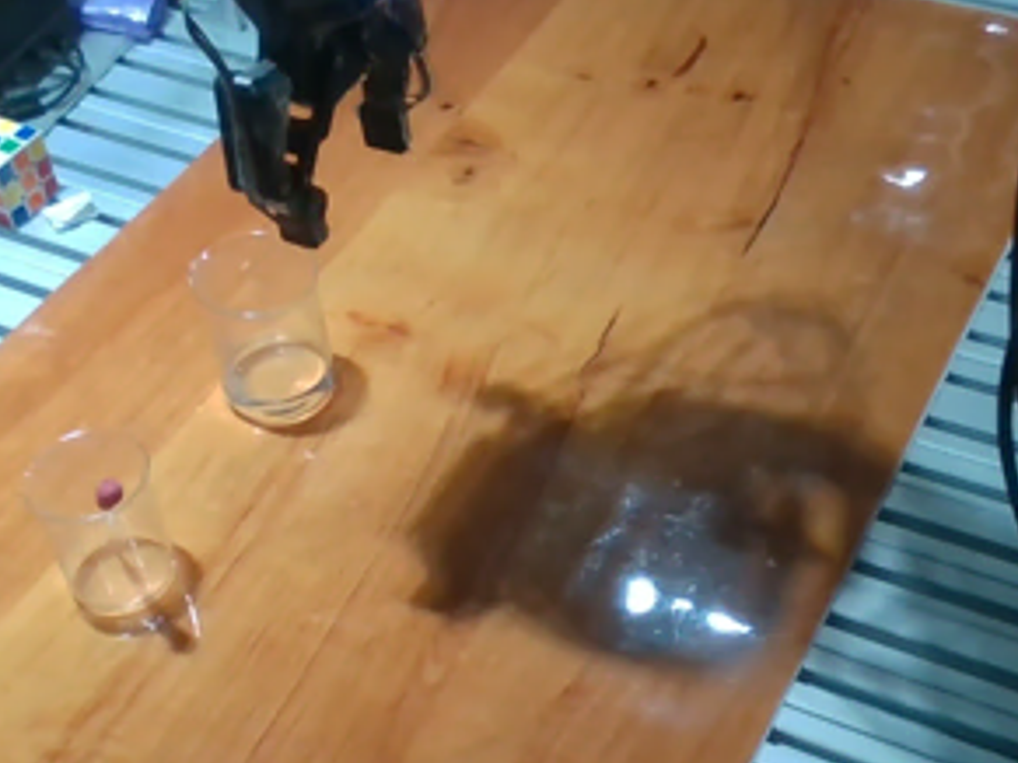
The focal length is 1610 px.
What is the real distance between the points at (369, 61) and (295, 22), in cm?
7.6
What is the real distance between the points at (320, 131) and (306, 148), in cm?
1.1
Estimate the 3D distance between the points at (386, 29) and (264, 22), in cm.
12.0
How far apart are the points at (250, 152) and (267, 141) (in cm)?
1.3
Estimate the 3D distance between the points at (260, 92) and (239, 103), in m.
0.013
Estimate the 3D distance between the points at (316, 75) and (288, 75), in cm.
1.9
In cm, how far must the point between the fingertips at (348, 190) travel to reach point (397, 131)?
4.5
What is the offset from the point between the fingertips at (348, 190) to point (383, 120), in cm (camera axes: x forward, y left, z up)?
1.4, -1.7, 4.0
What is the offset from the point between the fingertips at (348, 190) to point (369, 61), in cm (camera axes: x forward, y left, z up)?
-4.3, -1.6, 5.5
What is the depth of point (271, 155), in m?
0.743
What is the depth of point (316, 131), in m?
0.763
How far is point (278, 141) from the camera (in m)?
0.744
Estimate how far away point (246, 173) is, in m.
0.763
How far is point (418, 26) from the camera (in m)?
0.827
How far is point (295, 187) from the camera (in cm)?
77.2
